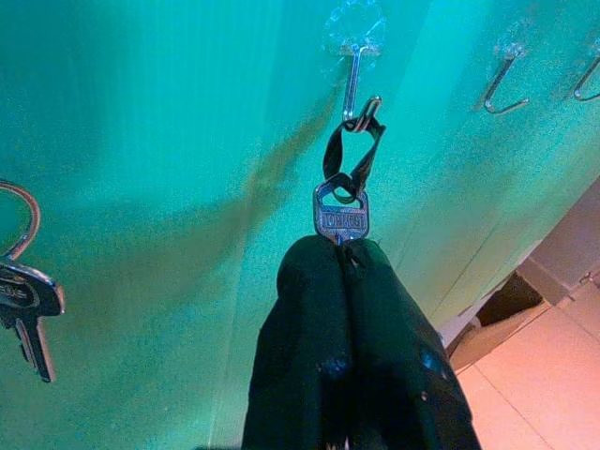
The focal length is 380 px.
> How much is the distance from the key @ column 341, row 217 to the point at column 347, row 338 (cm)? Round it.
about 5 cm
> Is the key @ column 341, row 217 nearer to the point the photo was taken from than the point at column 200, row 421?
yes
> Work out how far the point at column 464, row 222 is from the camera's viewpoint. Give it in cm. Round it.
about 28 cm
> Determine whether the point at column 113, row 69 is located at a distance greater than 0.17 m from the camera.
no
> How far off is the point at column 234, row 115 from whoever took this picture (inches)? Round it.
about 4 in
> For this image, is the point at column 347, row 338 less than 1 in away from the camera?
no
